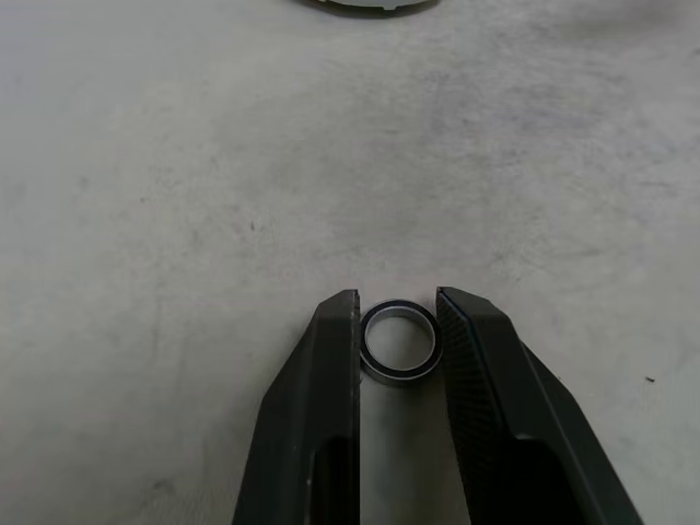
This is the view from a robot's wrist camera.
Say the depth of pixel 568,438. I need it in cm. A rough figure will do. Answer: 6 centimeters
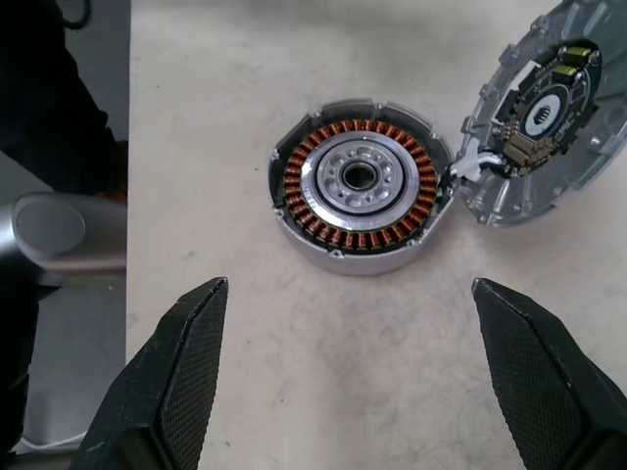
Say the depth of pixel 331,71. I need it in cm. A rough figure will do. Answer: 25 centimeters
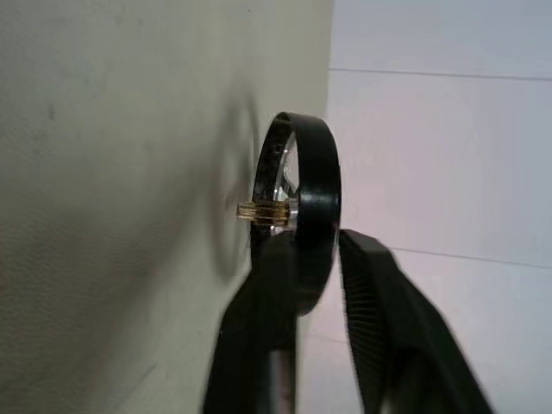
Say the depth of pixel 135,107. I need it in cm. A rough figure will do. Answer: 8 centimeters
